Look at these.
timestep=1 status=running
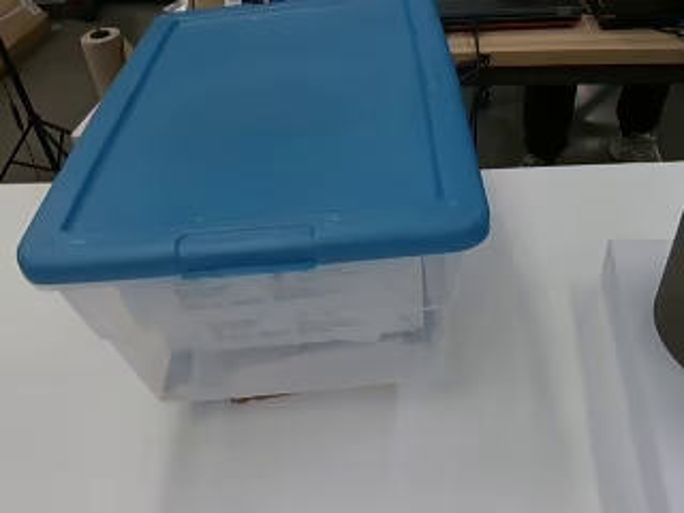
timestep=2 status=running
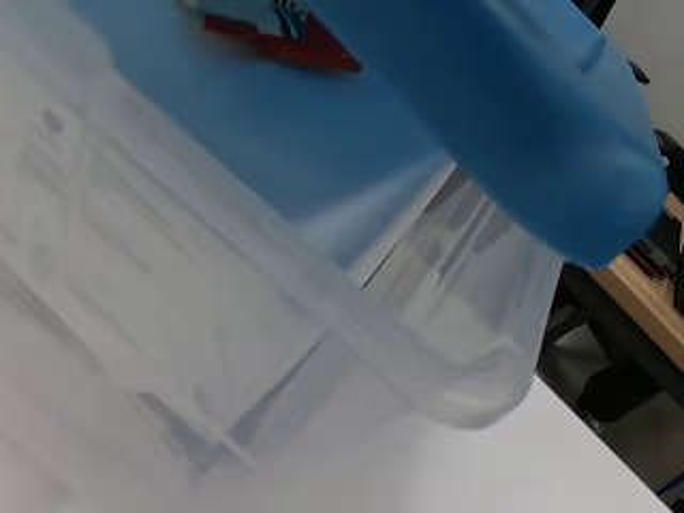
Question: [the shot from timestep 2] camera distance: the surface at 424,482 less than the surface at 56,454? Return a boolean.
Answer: False

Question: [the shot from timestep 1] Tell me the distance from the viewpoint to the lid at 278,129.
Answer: Estimated at 52.1 centimetres.

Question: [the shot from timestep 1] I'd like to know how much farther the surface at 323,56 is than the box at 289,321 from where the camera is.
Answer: Roughly 12.7 centimetres.

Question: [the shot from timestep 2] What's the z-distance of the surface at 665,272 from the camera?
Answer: Roughly 103.0 centimetres from the viewpoint.

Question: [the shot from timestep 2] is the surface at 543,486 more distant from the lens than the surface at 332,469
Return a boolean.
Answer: True

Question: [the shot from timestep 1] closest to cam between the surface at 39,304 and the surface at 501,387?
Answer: The surface at 501,387, it seems.

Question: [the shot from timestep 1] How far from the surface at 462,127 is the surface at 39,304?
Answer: About 48.2 centimetres apart.

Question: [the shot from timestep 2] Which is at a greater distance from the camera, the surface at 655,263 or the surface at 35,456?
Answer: The surface at 655,263, it's more distant.

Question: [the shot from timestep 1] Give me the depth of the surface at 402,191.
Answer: Estimated at 43.8 centimetres.

